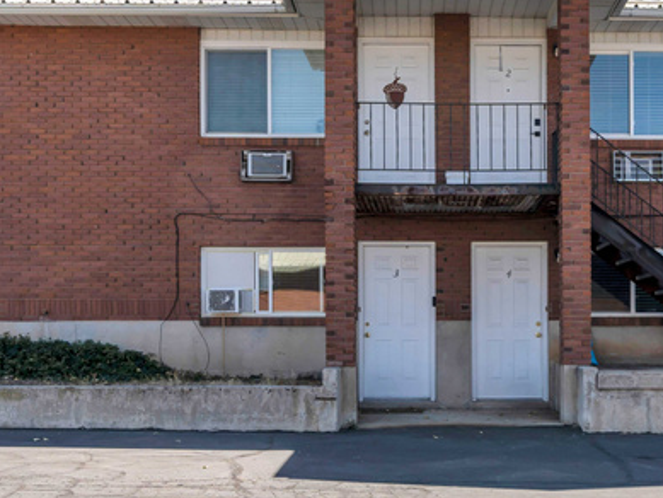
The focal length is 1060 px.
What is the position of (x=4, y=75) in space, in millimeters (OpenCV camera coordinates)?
(-4449, -2400, 15024)

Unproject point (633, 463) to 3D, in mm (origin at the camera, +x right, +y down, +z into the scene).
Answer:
(2991, 2109, 10472)

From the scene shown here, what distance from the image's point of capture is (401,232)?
14.5 m

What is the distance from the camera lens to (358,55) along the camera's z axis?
47.5 ft

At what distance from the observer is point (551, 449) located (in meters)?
11.2

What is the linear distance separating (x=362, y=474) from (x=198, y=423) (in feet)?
9.69

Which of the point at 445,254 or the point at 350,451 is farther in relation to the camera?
the point at 445,254

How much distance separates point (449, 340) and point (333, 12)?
4.77 metres

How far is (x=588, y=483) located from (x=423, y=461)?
1758 mm

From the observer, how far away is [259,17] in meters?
14.3

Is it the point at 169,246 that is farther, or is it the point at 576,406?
the point at 169,246

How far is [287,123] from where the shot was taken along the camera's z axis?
14768 millimetres

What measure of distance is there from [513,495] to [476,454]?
1.72 metres

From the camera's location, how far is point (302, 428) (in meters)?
12.3

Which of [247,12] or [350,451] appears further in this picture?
[247,12]

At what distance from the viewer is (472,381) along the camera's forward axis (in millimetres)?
14441

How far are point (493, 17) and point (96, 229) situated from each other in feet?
20.2

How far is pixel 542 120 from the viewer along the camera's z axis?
14.1 metres

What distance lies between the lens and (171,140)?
14844 mm

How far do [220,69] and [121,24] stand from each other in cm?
146

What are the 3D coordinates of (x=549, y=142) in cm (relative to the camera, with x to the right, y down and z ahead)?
(291, -141, 1388)
